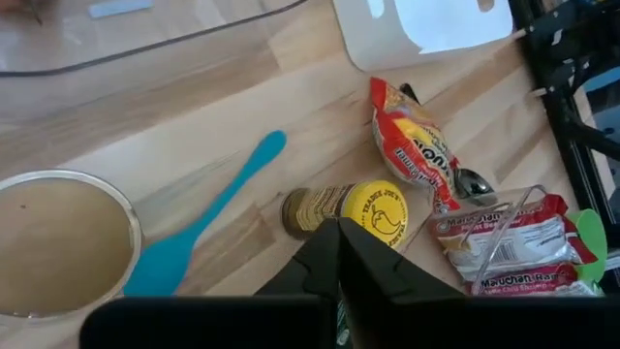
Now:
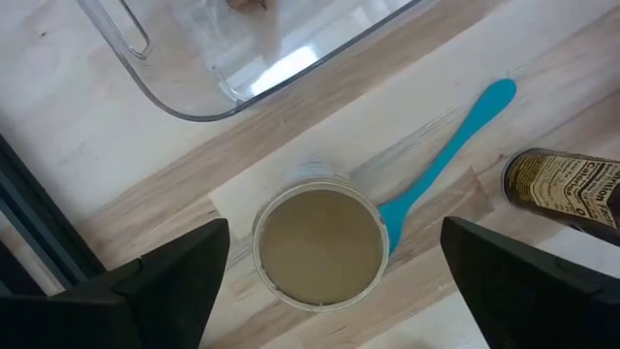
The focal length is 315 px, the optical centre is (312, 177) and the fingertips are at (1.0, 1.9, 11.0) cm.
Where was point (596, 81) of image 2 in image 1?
[342, 141]
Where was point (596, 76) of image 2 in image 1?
[341, 137]
